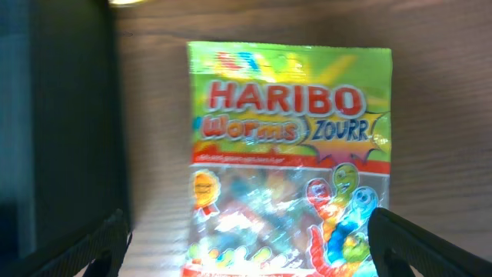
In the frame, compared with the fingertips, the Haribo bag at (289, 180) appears higher.
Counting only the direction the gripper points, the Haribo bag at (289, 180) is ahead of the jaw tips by 0.066 metres.
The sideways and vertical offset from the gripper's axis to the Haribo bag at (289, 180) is 0.030 metres to the right and 0.023 metres down.
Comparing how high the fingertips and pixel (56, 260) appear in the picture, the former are higher.
